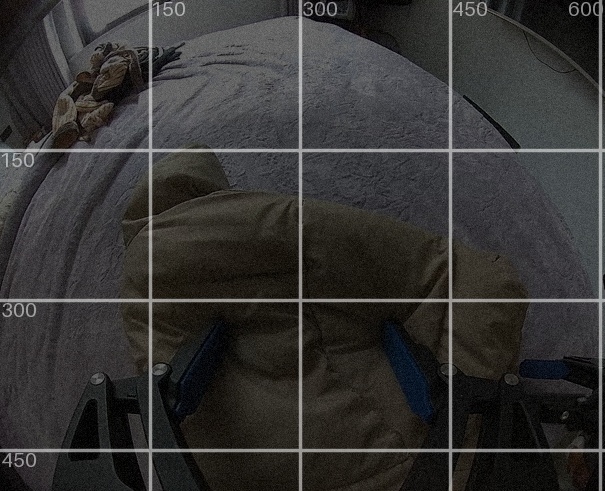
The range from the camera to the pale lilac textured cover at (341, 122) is 38 cm.
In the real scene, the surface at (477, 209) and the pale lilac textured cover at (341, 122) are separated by 27 cm, point to point.
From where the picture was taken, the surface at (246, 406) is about 9 cm away.
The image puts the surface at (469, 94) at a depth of 95 cm.
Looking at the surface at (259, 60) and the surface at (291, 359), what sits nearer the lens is the surface at (291, 359).
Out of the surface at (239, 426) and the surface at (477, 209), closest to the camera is the surface at (239, 426).
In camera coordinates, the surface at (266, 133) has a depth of 35 cm.
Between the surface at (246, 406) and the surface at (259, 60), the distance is 80 cm.
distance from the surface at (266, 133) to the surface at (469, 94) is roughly 140 cm
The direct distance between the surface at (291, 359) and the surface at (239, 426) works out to 4 cm.
